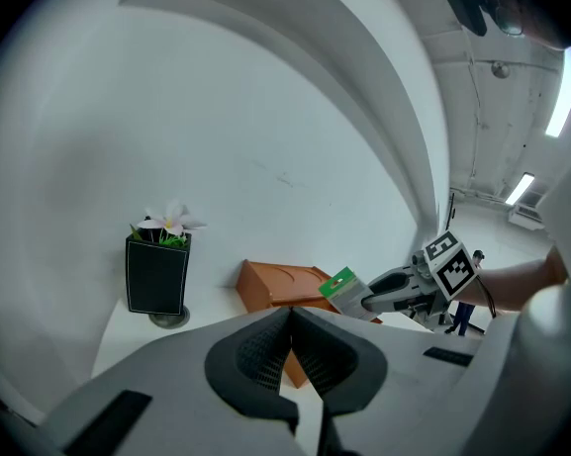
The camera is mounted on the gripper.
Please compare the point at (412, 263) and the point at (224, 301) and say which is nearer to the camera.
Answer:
The point at (412, 263).
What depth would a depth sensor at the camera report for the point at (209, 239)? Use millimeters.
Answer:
Roughly 331 millimeters from the viewpoint.
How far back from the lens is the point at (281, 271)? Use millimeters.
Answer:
Close to 418 millimeters.
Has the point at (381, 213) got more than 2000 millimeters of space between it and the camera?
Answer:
No.
